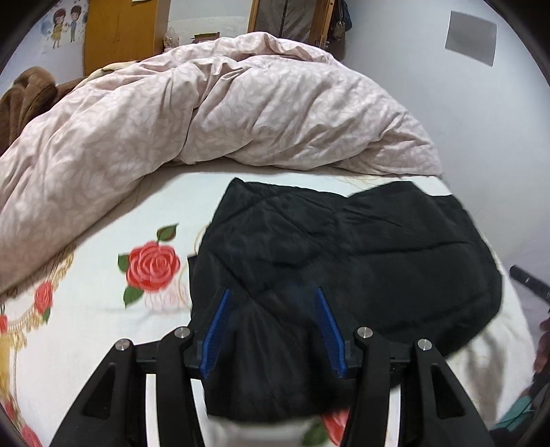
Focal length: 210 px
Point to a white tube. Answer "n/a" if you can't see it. n/a
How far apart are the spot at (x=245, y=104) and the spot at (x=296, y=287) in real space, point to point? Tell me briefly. Straight-line distance, the spot at (x=245, y=104) to the spot at (x=296, y=287): 340 millimeters.
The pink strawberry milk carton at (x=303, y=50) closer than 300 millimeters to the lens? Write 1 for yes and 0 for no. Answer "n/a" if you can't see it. n/a
